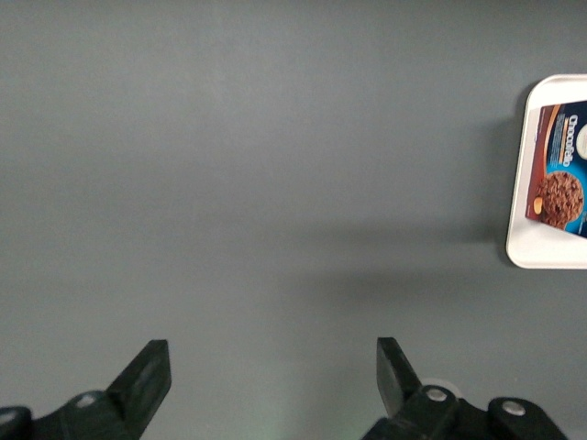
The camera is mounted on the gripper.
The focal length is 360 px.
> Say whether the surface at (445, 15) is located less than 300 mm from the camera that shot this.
no
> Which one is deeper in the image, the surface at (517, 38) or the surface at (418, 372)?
the surface at (418, 372)
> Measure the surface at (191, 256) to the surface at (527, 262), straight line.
Looks like 520 mm.
